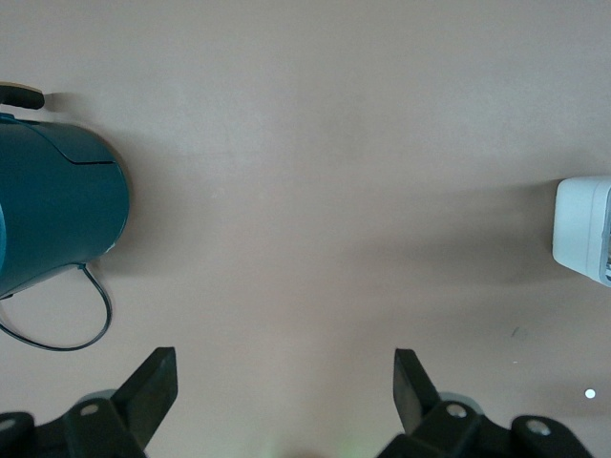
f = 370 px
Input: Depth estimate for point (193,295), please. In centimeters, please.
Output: 65.0
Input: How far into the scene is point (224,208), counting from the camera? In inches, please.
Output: 24.3
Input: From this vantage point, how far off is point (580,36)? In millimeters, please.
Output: 552
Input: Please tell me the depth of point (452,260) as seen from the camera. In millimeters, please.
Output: 623
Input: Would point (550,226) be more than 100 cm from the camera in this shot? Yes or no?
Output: No
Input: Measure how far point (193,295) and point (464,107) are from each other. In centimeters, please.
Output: 54.6
